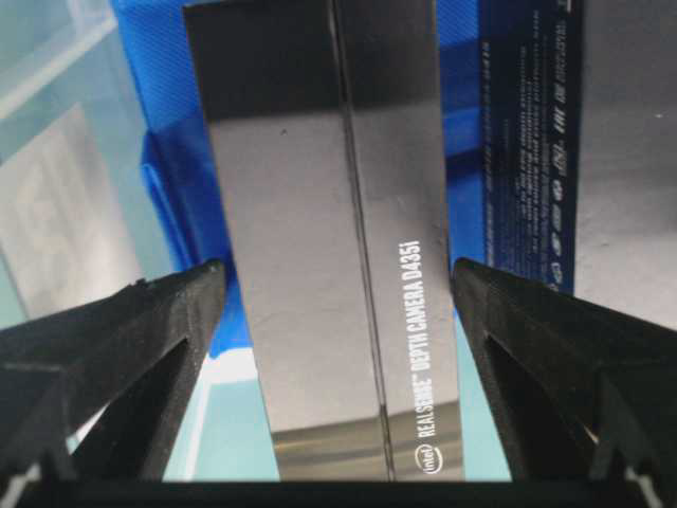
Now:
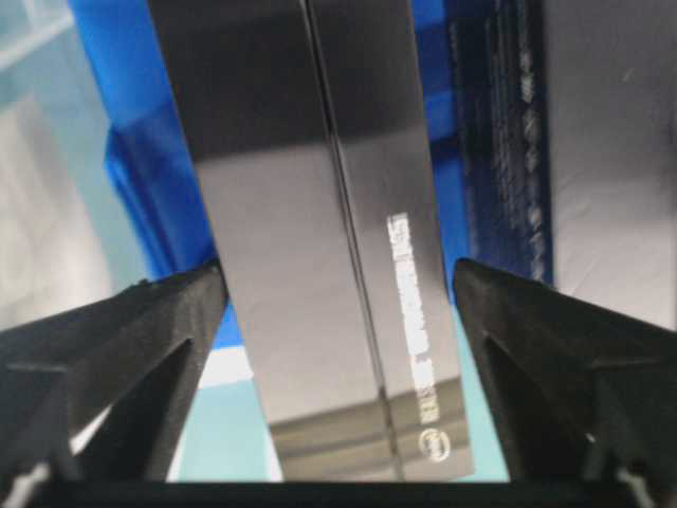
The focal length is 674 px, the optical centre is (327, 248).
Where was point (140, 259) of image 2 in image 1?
[167, 260]
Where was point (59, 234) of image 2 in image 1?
[102, 239]
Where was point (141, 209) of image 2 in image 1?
[171, 212]
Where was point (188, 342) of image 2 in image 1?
on the gripper
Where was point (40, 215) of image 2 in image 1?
[86, 221]
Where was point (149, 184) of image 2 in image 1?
[178, 188]
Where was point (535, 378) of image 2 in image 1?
on the gripper
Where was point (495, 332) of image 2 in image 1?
on the gripper
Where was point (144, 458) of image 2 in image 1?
on the gripper
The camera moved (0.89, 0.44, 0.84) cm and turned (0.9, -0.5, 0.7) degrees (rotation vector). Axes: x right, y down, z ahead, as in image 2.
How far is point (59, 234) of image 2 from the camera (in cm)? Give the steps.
Same point in image 1: (102, 239)
Lens distortion: small
Corrected for the turn = (102, 239) rotated by (-0.9, 0.5, -0.7) degrees = (109, 252)
Parallax in x = 109 - 59 = 50 px
Pixels from centre = 109 - 327 = -218 px
Depth = (focal length * move right - pixels from centre * move ahead) / parallax = (674 * 0.89 - (-218) * 0.84) / 50 = (599.86 - (-183.12)) / 50 = 782.98 / 50 = 15.7 cm
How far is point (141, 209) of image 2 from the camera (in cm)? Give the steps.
Same point in image 1: (171, 212)
Lens distortion: small
Corrected for the turn = (171, 212) rotated by (-0.9, 0.5, -0.7) degrees = (177, 225)
Parallax in x = 177 - 141 = 36 px
Pixels from centre = 177 - 327 = -150 px
Depth = (focal length * move right - pixels from centre * move ahead) / parallax = (674 * 0.89 - (-150) * 0.84) / 36 = (599.86 - (-126)) / 36 = 725.86 / 36 = 20.2 cm
